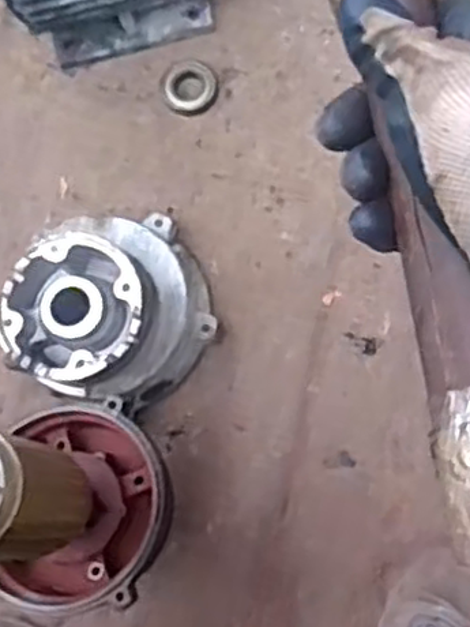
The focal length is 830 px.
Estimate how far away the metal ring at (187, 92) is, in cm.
91.8
